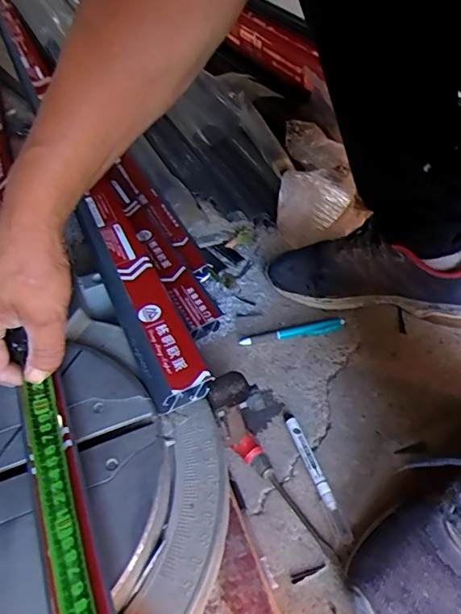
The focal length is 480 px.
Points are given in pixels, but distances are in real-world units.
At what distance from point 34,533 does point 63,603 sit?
7.3 centimetres

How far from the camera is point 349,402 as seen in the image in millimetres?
526

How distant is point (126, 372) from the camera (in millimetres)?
434

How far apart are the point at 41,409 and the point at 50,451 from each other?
3.7cm

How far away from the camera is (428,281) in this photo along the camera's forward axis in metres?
0.556

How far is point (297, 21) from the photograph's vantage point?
1130 millimetres

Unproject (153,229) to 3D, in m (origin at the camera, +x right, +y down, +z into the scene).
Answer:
(-0.109, -0.110, 0.678)

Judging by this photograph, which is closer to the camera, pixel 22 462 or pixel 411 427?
pixel 22 462

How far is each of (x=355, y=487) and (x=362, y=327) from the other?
0.692ft

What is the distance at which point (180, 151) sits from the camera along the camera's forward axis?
866 mm

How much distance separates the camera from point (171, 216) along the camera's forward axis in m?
0.709

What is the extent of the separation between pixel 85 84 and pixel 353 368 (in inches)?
15.91

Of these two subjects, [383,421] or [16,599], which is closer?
[16,599]

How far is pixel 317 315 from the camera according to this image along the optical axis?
61.5 centimetres

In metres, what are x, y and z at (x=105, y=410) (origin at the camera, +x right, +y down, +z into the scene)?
(-0.107, 0.089, 0.410)

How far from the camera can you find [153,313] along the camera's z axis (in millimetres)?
466

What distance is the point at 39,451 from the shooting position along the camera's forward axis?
0.352m

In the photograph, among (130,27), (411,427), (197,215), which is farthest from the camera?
(197,215)

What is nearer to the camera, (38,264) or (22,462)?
(38,264)

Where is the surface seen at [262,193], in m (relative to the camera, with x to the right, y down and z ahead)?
(0.051, -0.182, 0.769)

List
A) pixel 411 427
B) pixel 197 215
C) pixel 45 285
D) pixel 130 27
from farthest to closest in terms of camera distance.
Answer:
pixel 197 215
pixel 411 427
pixel 45 285
pixel 130 27

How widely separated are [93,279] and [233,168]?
0.382m

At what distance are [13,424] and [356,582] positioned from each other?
0.308 meters
